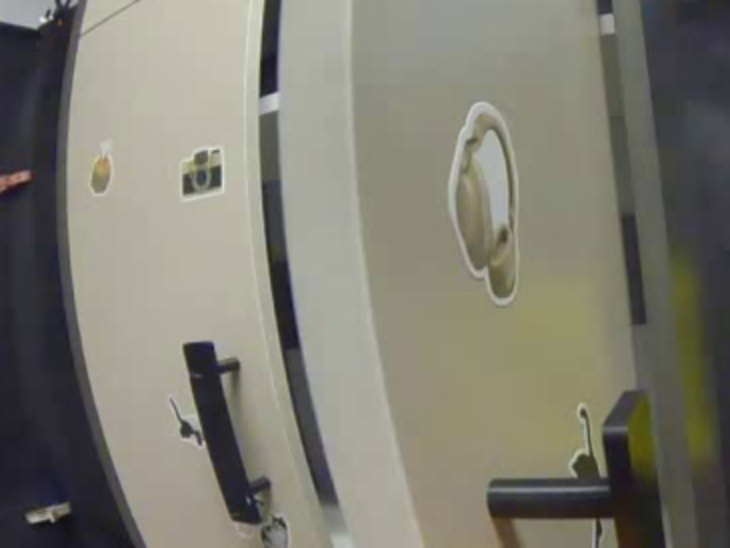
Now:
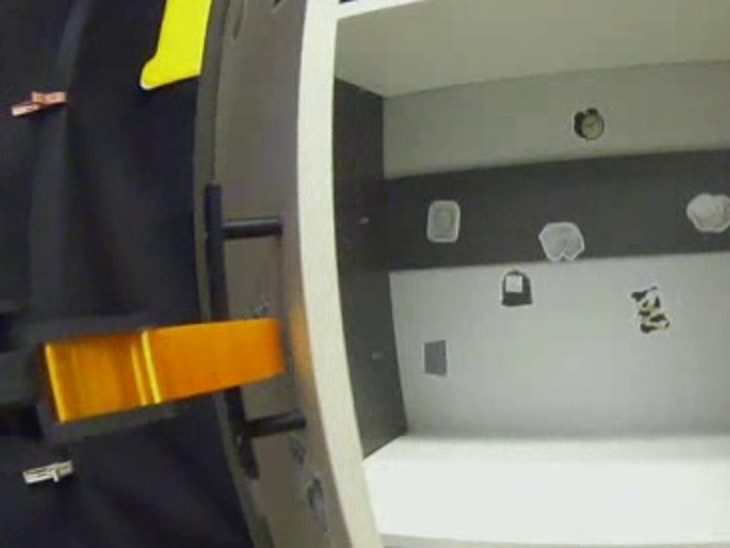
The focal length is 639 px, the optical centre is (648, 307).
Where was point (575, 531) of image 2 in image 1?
out of view
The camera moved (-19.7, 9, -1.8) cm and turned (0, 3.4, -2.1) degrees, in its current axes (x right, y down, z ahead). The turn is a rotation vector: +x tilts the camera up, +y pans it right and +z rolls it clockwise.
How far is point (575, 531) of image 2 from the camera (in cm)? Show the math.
Same point in image 1: out of view, so can't triangulate
Depth by eye ≈ 45.2 cm
